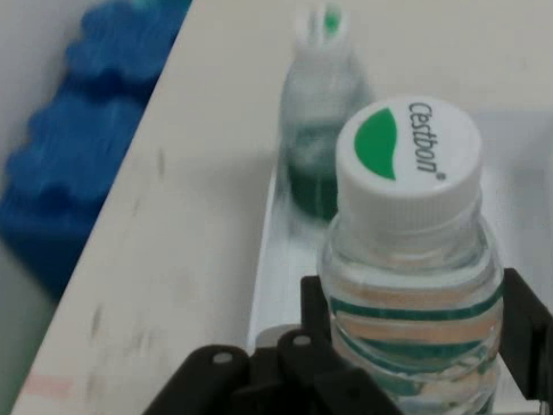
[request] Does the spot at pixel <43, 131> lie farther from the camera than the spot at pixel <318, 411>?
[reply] Yep.
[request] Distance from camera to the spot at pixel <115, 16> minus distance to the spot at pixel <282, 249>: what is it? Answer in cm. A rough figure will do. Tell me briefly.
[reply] Roughly 26 cm farther from the camera.
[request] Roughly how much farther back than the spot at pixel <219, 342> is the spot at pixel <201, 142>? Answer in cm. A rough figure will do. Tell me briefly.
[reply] 12 cm farther.
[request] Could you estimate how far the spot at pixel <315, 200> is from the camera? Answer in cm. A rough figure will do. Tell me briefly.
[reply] Somewhere near 43 cm.
